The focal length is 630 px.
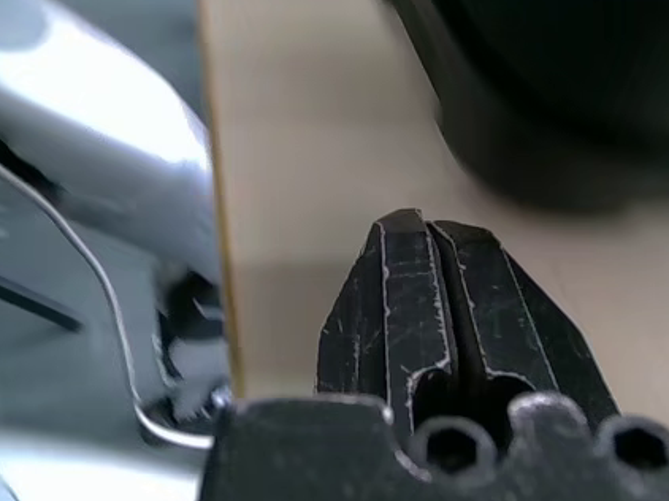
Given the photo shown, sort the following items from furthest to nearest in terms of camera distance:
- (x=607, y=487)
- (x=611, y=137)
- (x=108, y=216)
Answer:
1. (x=108, y=216)
2. (x=611, y=137)
3. (x=607, y=487)

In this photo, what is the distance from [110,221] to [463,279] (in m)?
0.359

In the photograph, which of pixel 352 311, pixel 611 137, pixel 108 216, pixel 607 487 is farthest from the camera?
pixel 108 216

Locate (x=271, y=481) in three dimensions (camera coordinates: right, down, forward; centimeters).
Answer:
(-0.5, 1.8, 5.0)

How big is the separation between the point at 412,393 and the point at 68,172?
343 millimetres

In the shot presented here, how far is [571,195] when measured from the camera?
139mm

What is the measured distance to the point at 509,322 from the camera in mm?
67

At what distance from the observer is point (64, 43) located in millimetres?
343

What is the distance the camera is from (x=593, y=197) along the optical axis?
139 mm

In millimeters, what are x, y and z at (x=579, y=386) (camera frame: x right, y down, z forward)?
(25, 14, 62)

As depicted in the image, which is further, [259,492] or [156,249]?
[156,249]

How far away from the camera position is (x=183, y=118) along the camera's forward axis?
40.0cm

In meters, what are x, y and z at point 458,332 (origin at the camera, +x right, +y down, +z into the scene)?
(0.014, 0.009, 0.069)

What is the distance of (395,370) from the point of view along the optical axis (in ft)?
0.207

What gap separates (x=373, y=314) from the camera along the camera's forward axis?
0.070m

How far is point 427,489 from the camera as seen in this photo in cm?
4.9

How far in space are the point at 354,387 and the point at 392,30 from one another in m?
0.125

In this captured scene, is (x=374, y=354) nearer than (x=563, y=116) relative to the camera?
Yes

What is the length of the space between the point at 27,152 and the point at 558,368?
350mm

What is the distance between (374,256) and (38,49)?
318mm

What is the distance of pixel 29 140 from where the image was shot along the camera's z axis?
0.344m

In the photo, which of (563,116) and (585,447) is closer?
(585,447)
